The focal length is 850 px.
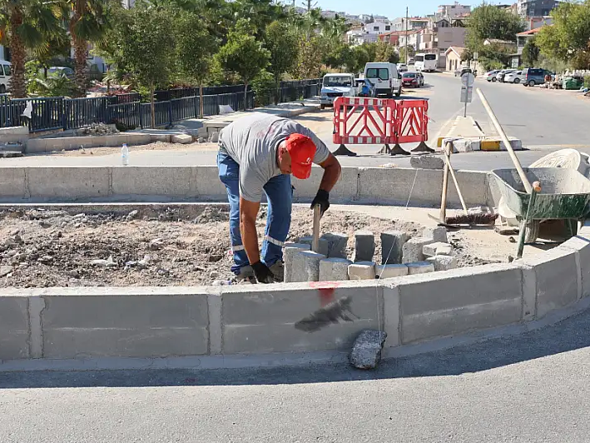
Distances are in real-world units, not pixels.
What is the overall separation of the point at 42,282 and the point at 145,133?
15682 millimetres

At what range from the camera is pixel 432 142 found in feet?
71.0

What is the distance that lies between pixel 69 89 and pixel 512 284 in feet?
86.5

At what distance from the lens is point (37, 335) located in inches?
215

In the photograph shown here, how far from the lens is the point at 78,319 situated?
5.44m

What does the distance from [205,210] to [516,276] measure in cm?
557

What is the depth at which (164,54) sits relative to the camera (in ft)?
82.5

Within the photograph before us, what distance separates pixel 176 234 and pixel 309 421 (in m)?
5.70

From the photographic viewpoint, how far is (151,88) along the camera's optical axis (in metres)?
25.6

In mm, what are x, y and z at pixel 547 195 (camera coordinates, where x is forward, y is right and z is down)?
(8050, 2402, -249)

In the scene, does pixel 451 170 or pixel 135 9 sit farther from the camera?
pixel 135 9

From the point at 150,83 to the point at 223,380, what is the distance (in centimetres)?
2114

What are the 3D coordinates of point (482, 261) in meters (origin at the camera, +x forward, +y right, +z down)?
(8.11, 1.79, 0.38)

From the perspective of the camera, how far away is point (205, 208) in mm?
10961

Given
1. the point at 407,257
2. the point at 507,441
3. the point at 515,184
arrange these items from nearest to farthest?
1. the point at 507,441
2. the point at 407,257
3. the point at 515,184

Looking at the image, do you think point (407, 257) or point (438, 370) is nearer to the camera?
point (438, 370)

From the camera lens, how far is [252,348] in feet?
18.2

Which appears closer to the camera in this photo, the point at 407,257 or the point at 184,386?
the point at 184,386

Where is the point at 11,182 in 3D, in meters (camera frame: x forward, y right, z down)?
(11.68, -3.88, -0.53)

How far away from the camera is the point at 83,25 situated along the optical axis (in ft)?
91.0

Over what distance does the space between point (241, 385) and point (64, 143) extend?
16.8 metres

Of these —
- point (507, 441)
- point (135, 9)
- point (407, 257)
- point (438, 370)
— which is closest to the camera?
point (507, 441)

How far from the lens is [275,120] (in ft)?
23.1
